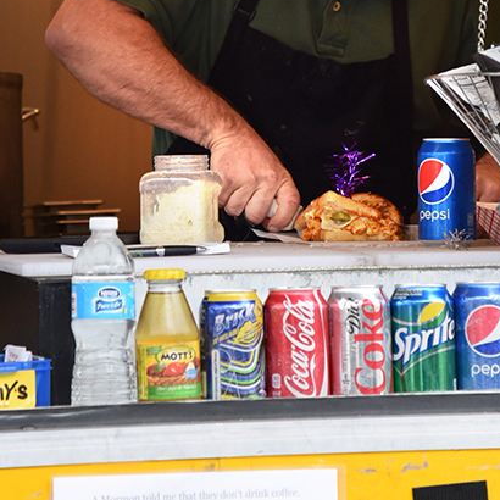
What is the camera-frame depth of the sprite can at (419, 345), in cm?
295.0
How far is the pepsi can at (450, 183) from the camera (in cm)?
351.0
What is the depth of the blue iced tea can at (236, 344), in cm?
291.2
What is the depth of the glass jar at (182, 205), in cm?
350.6
